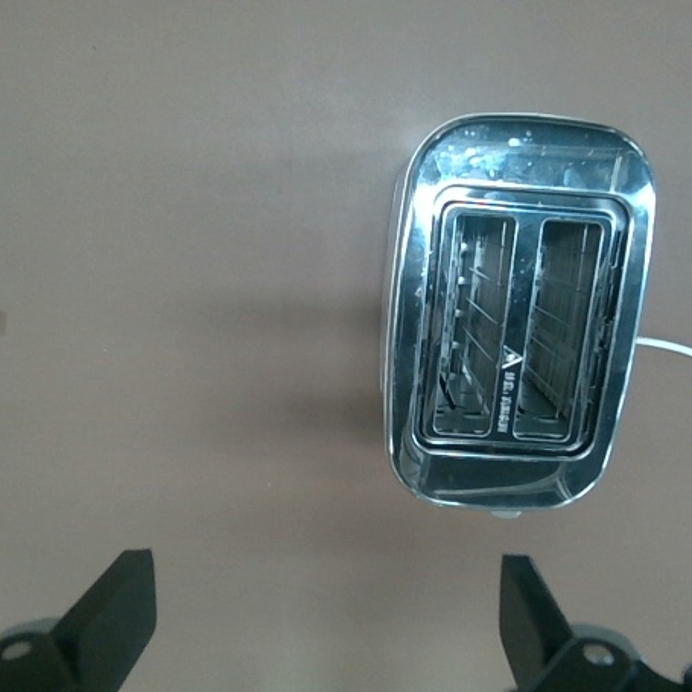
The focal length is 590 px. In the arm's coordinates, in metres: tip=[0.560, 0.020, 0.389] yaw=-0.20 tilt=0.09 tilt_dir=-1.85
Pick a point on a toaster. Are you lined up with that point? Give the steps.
Toaster: at (519, 330)
Where the gripper would land: (358, 329)
Offset right in the picture ~ 0.103 m
Offset up in the picture ~ 0.029 m
Picture right, in the arm's axes = (cos(yaw), sin(yaw)) = (cos(-0.20), sin(-0.20)) = (0.980, -0.199)
Picture up, in the arm's axes = (-sin(yaw), cos(yaw)) = (0.199, 0.980)
Move = offset right * picture right + offset up * picture up = 0.103 * (0.980, -0.199) + 0.029 * (0.199, 0.980) = (0.107, 0.008) m
New position = tip + move = (0.560, 0.020) + (0.107, 0.008) = (0.667, 0.028) m
Length of the move = sqrt(0.107**2 + 0.008**2) = 0.107 m
Lined up (within 0.02 m)? 0.107 >= 0.02, so no
